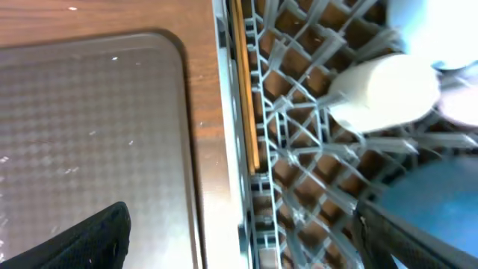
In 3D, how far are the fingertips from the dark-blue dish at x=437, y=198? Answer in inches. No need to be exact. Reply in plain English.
The straight-line distance between the gripper tips and the dark-blue dish at x=437, y=198 is 8 in.
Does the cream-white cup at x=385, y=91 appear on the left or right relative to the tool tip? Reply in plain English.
Horizontally, the cream-white cup at x=385, y=91 is offset from the gripper to the right.
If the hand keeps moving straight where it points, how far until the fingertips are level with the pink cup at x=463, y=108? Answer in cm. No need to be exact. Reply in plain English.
The remaining forward travel before the fingers are even with the pink cup at x=463, y=108 is 17 cm.
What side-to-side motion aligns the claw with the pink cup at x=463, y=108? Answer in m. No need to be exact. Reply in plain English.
Seen from the wrist camera, the pink cup at x=463, y=108 is offset from the fingertips by 0.24 m to the right.
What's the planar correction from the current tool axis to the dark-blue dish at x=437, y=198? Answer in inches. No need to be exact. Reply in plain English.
In the end effector's frame, pointing the fingers straight at the dark-blue dish at x=437, y=198 calls for a shift of 7 in to the right and 3 in down.
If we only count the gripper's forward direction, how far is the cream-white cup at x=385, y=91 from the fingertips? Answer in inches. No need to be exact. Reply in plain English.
Projected onto the approach axis, the distance from the fingertips to the cream-white cup at x=385, y=91 comes to 5 in.
